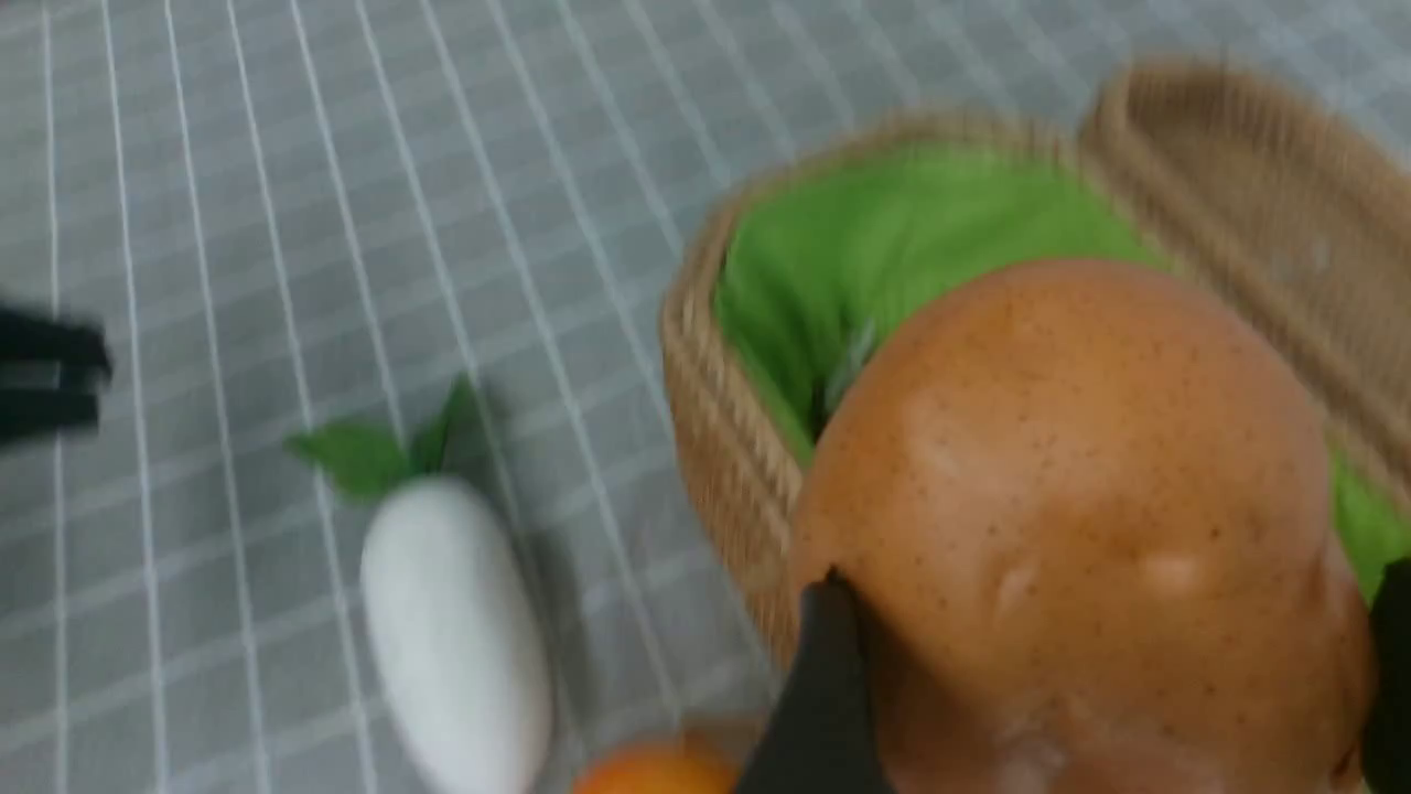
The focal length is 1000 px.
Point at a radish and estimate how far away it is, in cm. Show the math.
Pixel: (453, 626)
Opposite edges: (368, 627), (519, 576)
Size in pixels = √((519 − 368)² + (627 − 576)²) = 159 px
Physical size ≈ 6.0 cm
Depth = focal length × physical size ÷ size in pixels = 1000 × 6.0 ÷ 159 = 37.7 cm
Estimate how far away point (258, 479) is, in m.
0.47
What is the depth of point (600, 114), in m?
0.60
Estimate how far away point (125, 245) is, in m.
0.57
